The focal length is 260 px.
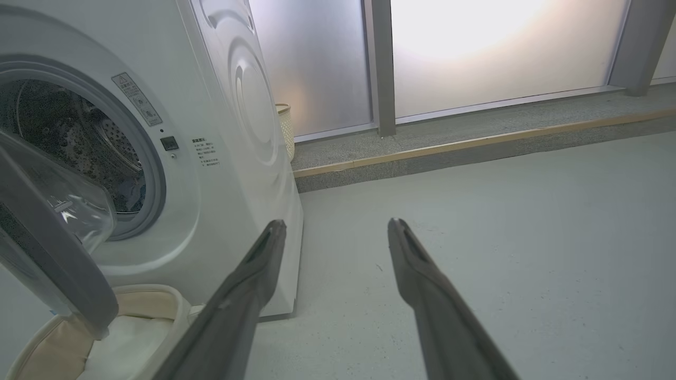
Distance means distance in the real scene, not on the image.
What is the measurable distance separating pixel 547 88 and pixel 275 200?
65.41 inches

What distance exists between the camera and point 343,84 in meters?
1.316

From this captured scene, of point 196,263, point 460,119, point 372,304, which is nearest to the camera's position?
point 196,263

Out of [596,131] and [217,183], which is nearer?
[217,183]

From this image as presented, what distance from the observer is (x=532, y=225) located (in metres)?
0.806

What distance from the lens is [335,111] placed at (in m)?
1.378

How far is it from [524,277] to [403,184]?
58.7cm

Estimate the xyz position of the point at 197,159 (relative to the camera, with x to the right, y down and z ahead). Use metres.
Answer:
(-0.230, -0.047, 0.432)

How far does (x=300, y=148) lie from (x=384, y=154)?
0.453 m

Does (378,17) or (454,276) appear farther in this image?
(378,17)

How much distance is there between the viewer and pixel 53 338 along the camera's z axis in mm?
488

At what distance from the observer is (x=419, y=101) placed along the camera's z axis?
1394 millimetres

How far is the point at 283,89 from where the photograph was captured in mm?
1301

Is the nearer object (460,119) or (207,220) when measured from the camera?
(207,220)

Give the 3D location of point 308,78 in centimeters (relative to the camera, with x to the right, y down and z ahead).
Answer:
(-13.3, -54.1, 128.7)

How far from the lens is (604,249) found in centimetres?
66.8

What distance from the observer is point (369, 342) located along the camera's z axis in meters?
0.573

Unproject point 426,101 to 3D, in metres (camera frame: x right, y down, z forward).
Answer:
(0.494, -0.470, 1.399)

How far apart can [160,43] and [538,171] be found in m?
1.308

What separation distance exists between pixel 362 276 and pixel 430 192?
0.505 meters

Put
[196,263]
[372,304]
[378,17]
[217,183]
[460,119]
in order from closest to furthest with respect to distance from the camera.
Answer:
[217,183] → [196,263] → [372,304] → [378,17] → [460,119]

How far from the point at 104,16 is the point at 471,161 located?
4.236 feet

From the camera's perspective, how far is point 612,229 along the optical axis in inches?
28.24
